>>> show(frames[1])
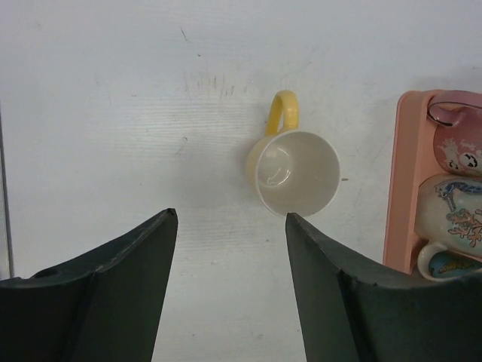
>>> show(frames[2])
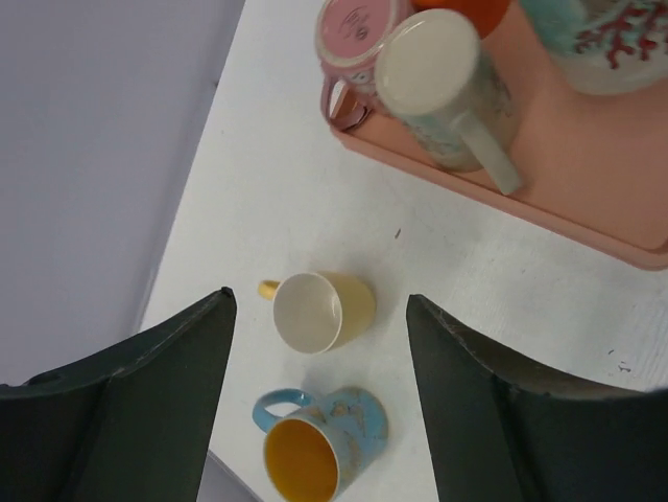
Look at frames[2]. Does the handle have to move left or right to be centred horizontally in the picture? left
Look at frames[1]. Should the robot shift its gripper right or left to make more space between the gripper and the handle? left
